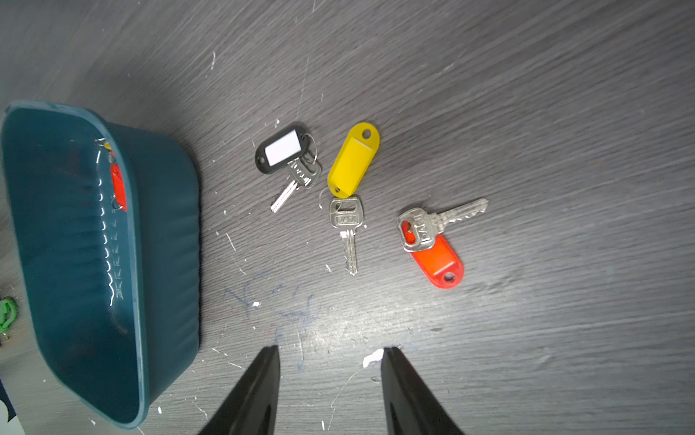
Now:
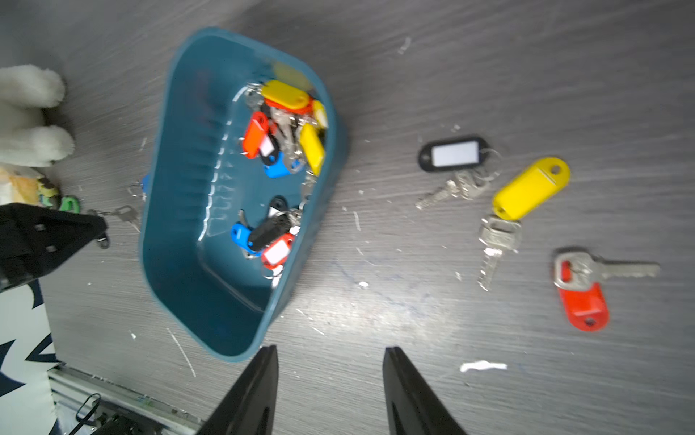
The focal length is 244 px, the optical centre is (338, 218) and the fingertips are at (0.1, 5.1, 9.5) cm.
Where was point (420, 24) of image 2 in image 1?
[218, 36]
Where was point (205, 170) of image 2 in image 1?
[91, 235]
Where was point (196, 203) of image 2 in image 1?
[93, 270]
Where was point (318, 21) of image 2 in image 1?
[142, 63]
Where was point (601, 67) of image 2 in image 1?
[368, 24]
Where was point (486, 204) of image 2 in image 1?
[325, 188]
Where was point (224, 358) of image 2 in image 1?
[124, 426]
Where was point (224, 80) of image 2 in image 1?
[73, 145]
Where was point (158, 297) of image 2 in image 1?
[64, 382]
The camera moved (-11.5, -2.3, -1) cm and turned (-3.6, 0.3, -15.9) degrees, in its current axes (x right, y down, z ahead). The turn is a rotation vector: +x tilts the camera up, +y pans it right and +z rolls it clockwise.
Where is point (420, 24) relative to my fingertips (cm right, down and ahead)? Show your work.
In image 1: (218, 36)
Lens distortion: small
Without the rotation = (218, 36) rotated by (3.6, -0.3, 15.9) degrees = (270, -18)
Parallax in x = 270 - 420 = -150 px
Pixels from centre = 270 - 338 = -68 px
Depth = (focal length × move right - pixels from centre × move ahead) / parallax = (244 × (-11.5) - (-68) × (-1)) / (-150) = (-2806 - 68) / (-150) = -2874 / (-150) = 19.2 cm
Right of the camera ≈ 6.6 cm
Down from the camera ≈ -14.3 cm
From the fingertips = (right, down, depth) - fingertips = (6.6, -14.3, 19.2) - (0.1, 5.1, 9.5) = (6.5, -19.4, 9.7) cm
Would the fingertips close on that exact spot? no
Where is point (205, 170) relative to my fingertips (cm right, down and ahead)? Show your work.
In image 1: (91, 235)
Lens distortion: small
Without the rotation = (91, 235) rotated by (3.6, -0.3, 15.9) degrees = (94, 151)
Parallax in x = 94 - 205 = -111 px
Pixels from centre = 94 - 338 = -244 px
Depth = (focal length × move right - pixels from centre × move ahead) / parallax = (244 × (-11.5) - (-244) × (-1)) / (-111) = (-2806 - 244) / (-111) = -3050 / (-111) = 27.5 cm
Right of the camera ≈ -14.9 cm
Down from the camera ≈ -5.1 cm
From the fingertips = (right, down, depth) - fingertips = (-14.9, -5.1, 27.5) - (0.1, 5.1, 9.5) = (-15.0, -10.2, 18.0) cm
Would the fingertips close on that exact spot? no
